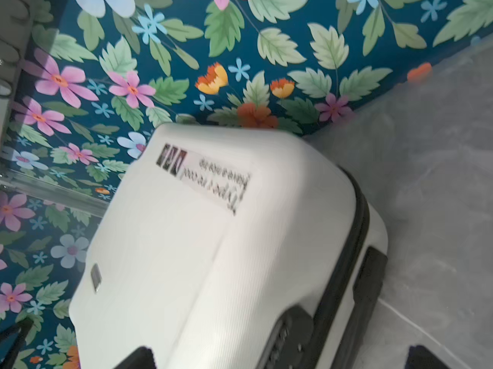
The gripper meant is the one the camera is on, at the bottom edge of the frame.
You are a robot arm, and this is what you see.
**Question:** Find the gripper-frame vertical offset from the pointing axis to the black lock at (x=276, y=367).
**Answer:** 3.4 inches down

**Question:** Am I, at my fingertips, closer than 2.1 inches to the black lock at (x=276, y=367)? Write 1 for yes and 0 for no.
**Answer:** 0

